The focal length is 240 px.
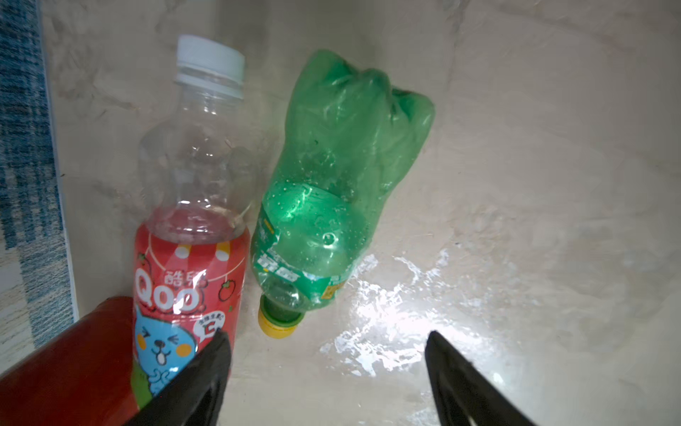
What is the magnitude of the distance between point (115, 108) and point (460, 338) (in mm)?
292

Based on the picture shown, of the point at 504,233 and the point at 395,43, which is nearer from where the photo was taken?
the point at 395,43

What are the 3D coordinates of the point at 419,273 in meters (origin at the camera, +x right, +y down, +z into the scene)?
(0.064, 0.045, 0.170)

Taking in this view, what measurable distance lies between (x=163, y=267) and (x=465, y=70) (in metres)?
0.19

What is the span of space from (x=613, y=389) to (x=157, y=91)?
0.38 metres

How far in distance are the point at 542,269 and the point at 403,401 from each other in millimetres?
146

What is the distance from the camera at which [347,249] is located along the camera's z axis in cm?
11.1

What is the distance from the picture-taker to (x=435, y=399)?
0.09m

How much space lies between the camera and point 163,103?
15.9 cm

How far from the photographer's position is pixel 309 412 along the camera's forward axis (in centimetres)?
21.6

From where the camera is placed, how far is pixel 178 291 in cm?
12.1

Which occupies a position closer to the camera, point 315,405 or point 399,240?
point 399,240

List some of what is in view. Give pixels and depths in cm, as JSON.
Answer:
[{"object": "red pencil cup", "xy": [73, 369], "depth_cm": 14.8}, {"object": "red label", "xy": [188, 273], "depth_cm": 12.0}, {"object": "crushed green bottle", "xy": [332, 191], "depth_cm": 10.3}]

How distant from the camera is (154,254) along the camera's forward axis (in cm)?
11.8

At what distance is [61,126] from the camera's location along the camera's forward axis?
6.74 inches

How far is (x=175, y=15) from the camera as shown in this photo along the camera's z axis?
0.473 ft

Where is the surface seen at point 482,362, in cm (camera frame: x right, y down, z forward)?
(11.8, 11.2, 18.3)

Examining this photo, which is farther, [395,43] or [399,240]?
[399,240]
